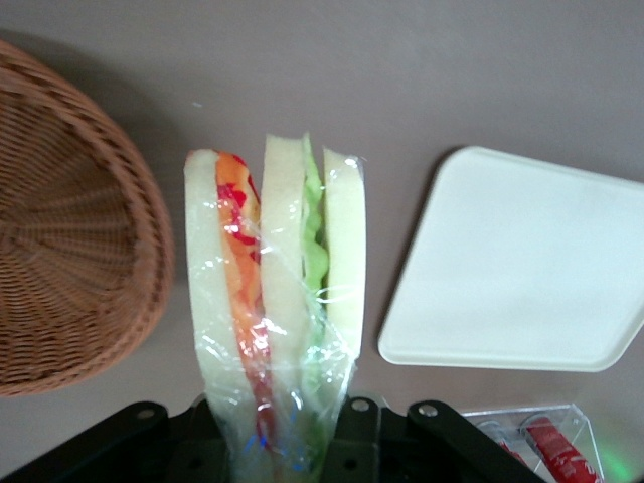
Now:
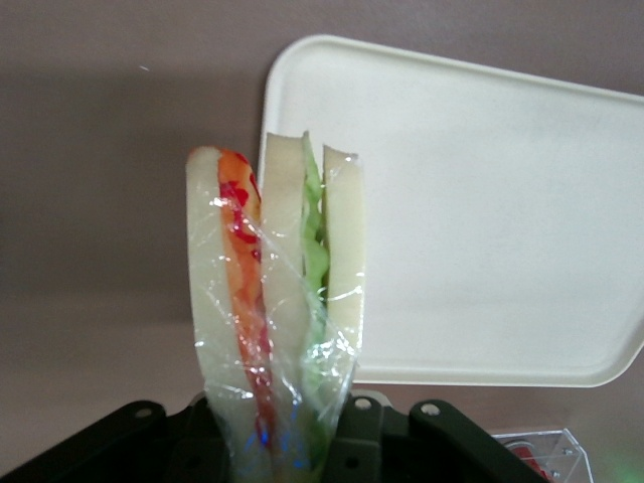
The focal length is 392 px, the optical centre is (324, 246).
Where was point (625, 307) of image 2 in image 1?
[621, 314]
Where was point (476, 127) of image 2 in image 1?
[547, 196]
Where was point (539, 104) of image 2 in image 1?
[586, 184]
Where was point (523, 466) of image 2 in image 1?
on the gripper
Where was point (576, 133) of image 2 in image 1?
[604, 201]
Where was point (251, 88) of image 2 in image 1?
[422, 169]
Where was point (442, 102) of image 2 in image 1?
[530, 181]
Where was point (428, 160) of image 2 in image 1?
[516, 216]
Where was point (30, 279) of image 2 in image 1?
hidden
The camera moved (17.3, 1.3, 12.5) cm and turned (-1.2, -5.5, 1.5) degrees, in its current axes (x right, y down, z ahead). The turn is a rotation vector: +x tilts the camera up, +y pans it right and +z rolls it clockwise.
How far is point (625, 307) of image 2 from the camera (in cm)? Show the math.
Match in image 1: (621, 314)
Lens distortion: small
With the camera's turn undone = (621, 314) rotated by (1.2, 5.5, -1.5) degrees = (686, 302)
Parallax in x = 686 - 625 = 61 px
Pixels from centre = 686 - 324 = 362 px
Depth = (focal length * move right - pixels from centre * move ahead) / parallax = (392 * 17.3 - 362 * 12.5) / 61 = (6781.6 - 4525) / 61 = 2256.6 / 61 = 37.0 cm
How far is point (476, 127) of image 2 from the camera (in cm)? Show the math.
Match in image 1: (547, 196)
Lens distortion: small
With the camera's turn undone = (547, 196) rotated by (1.2, 5.5, -1.5) degrees = (599, 177)
Parallax in x = 599 - 476 = 123 px
Pixels from centre = 599 - 324 = 275 px
Depth = (focal length * move right - pixels from centre * move ahead) / parallax = (392 * 17.3 - 275 * 12.5) / 123 = (6781.6 - 3437.5) / 123 = 3344.1 / 123 = 27.2 cm
